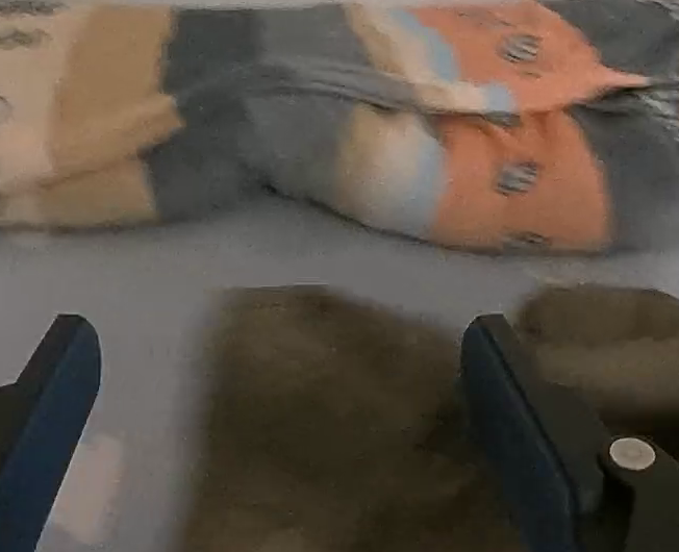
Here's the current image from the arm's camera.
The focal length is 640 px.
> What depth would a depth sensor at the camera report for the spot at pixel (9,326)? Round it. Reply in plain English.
Depth: 51 centimeters.
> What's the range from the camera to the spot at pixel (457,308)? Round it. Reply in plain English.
Its depth is about 57 centimeters.
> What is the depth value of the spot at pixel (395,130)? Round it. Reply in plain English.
It's 59 centimeters away.
